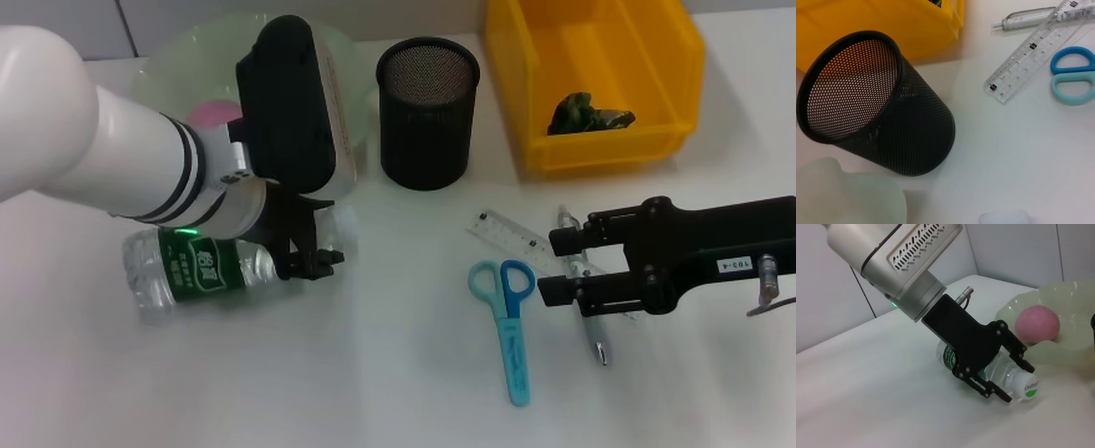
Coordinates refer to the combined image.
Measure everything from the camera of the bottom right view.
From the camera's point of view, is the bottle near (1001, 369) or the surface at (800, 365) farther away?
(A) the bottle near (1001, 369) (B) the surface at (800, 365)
B
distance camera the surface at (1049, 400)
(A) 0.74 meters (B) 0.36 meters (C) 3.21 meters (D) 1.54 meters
B
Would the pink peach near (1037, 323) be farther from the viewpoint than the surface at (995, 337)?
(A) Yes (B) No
A
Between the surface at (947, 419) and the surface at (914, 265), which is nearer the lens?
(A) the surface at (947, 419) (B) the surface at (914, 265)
B
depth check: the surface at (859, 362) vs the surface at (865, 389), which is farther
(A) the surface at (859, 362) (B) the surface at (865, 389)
A
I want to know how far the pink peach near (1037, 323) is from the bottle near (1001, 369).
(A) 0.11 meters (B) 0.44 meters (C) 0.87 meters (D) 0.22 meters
A
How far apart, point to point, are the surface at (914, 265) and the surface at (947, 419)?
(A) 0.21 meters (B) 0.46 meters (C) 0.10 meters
A
